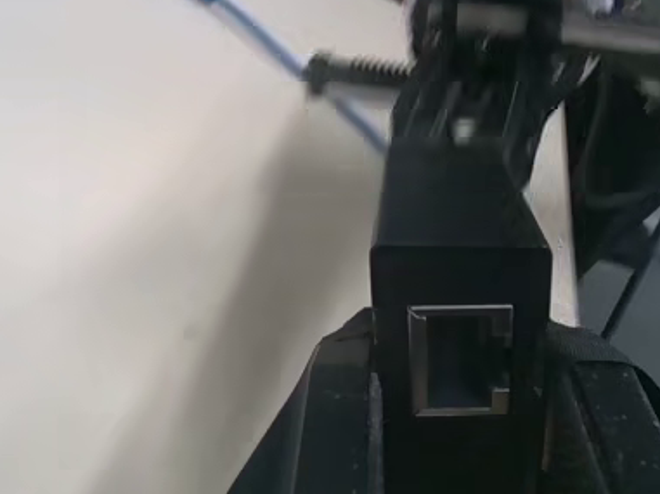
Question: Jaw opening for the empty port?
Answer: 1.1 centimetres

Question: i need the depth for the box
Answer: 7.8 centimetres

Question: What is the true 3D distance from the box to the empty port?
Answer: 0.9 centimetres

